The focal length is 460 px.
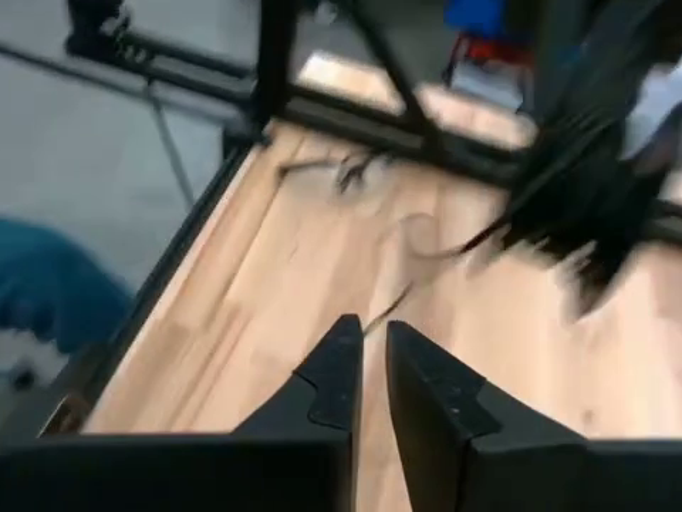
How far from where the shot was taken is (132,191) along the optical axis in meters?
1.427

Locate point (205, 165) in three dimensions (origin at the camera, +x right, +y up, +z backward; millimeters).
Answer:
(-460, 305, -1546)

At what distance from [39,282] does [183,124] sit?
3.826 ft

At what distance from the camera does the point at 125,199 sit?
4.601ft

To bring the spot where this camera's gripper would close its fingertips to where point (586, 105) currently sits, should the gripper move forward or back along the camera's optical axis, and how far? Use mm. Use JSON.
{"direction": "forward", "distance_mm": 25}

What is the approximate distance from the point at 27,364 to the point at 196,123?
992mm

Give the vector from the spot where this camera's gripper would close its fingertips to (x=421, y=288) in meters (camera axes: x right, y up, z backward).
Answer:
(0.073, -0.013, -0.361)

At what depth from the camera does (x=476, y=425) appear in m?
0.061

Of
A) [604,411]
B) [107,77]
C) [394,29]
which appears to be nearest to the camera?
[604,411]

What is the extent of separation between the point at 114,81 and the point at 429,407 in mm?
1991

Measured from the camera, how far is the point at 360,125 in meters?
0.589

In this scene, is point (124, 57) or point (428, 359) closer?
point (428, 359)

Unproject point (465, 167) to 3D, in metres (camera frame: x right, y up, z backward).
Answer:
(0.154, 0.110, -0.574)

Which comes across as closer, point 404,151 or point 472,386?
point 472,386

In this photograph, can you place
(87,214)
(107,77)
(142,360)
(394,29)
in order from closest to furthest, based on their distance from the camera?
(142,360) < (87,214) < (107,77) < (394,29)

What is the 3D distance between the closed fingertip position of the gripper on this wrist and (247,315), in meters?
0.320

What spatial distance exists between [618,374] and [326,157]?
1.280ft

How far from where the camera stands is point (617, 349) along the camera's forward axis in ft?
1.539

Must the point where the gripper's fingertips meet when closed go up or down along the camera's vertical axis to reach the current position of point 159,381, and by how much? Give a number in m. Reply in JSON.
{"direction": "down", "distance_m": 0.081}

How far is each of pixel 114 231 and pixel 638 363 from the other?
1.306 meters

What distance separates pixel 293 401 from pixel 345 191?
0.476 m

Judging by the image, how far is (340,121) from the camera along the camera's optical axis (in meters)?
0.585

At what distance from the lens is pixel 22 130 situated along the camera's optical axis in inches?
58.77

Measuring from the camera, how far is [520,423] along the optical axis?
6.2 centimetres

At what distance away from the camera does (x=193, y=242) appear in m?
0.451

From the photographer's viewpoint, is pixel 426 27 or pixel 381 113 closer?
pixel 381 113

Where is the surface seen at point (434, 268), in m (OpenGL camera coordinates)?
(0.098, -0.013, -0.489)
